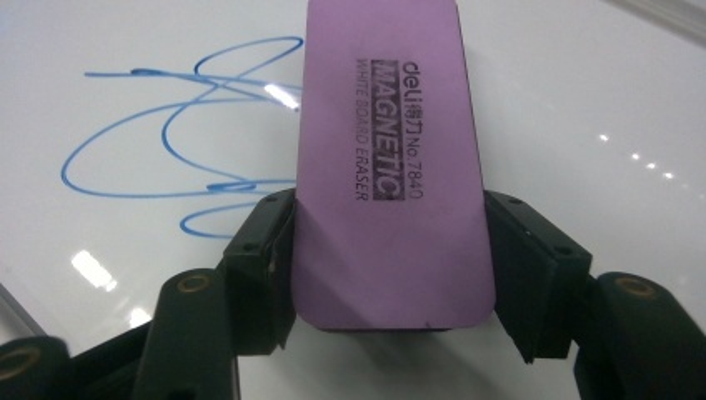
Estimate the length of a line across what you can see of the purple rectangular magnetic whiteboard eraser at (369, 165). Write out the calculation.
Real span: about 4.5 cm
Edge pixels: (298, 165), (478, 165)
Span in the image = 478 - 298 = 180 px
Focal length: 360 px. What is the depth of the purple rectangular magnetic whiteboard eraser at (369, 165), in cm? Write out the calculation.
Distance from the camera = focal length * real span / span in the image = 360 * 4.5 / 180 = 9.0 cm
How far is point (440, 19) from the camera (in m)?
0.12
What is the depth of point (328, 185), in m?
0.09
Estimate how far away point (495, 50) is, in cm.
15.1
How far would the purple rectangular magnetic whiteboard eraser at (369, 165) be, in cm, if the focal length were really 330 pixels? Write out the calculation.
Distance from the camera = focal length * real span / span in the image = 330 * 4.5 / 180 = 8.2 cm
